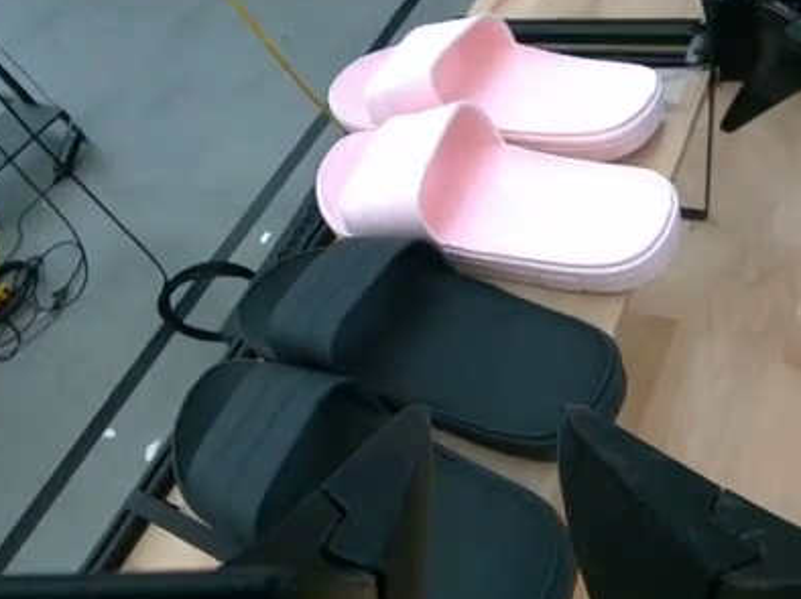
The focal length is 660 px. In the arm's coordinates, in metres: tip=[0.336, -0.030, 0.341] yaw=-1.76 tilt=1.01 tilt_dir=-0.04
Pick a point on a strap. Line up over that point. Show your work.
Strap: at (312, 319)
Where the gripper would land: below the picture
Gap right in the picture ≈ -0.117 m
Gap up in the picture ≈ 0.158 m
Picture right, in the arm's axes = (cos(yaw), sin(yaw)) = (cos(-1.76), sin(-1.76)) = (-0.188, -0.982)
Picture up, in the arm's axes = (-sin(yaw), cos(yaw)) = (0.982, -0.188)
Move = gap right × picture right + gap up × picture up = -0.117 × (-0.188, -0.982) + 0.158 × (0.982, -0.188) = (0.177, 0.085) m
Target = tip + move = (0.336, -0.030) + (0.177, 0.085) = (0.513, 0.055) m
Distance to move = √(0.177² + 0.085²) = 0.196 m
Lined up already (within 0.02 m)? 0.196 ≥ 0.02, so no
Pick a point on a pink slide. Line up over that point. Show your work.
Pink slide: at (574, 106)
Where the gripper would land: below the picture
Gap right in the picture ≈ 0.041 m
Gap up in the picture ≈ 0.314 m
Picture right, in the arm's axes = (cos(yaw), sin(yaw)) = (cos(-1.76), sin(-1.76)) = (-0.188, -0.982)
Picture up, in the arm's axes = (-sin(yaw), cos(yaw)) = (0.982, -0.188)
Move = gap right × picture right + gap up × picture up = 0.041 × (-0.188, -0.982) + 0.314 × (0.982, -0.188) = (0.301, -0.099) m
Target = tip + move = (0.336, -0.030) + (0.301, -0.099) = (0.637, -0.129) m
Distance to move = √(0.301² + (-0.099)²) = 0.317 m
Lined up already (within 0.02 m)? 0.317 ≥ 0.02, so no
